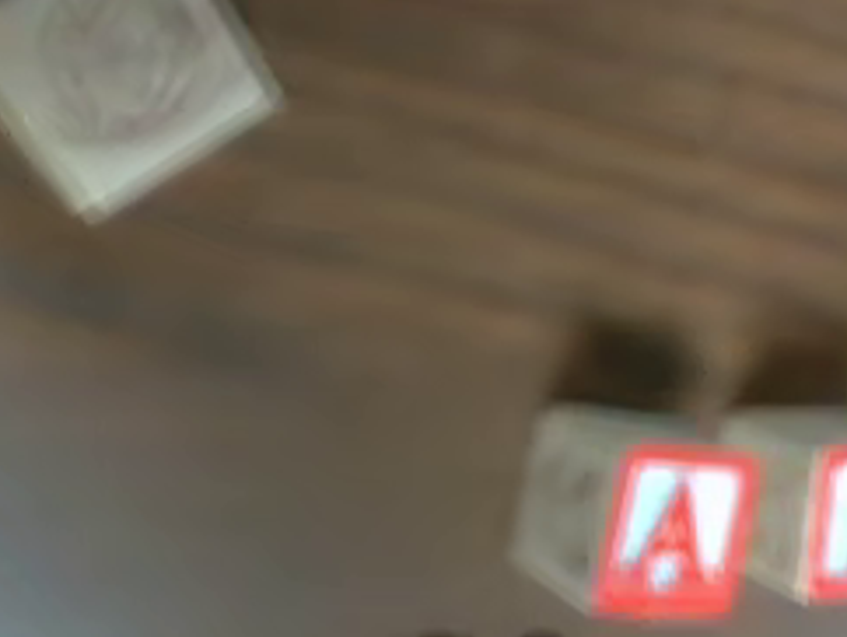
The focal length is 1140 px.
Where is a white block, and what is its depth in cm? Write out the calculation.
Position in the image: (631, 530)
Endpoints: (524, 496), (748, 537)
Apparent size = sqrt((748 - 524)^2 + (537 - 496)^2) = 228 px
Actual size: about 4.2 cm
Distance = focal length * actual size / apparent size = 1140 * 4.2 / 228 = 21.0 cm
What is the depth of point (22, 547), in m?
0.180
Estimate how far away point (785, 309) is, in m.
0.241
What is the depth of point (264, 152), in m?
0.188
